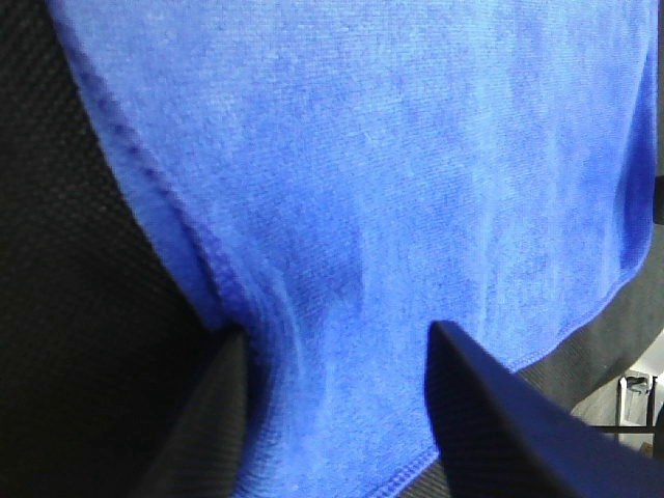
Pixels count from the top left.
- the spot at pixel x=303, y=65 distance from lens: 4.8 inches.
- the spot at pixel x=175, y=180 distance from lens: 4.1 inches.
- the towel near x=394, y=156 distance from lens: 5.9 inches.
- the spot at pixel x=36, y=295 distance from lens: 3.5 inches.
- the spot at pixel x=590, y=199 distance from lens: 10.1 inches.
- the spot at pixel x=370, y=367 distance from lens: 6.1 inches.
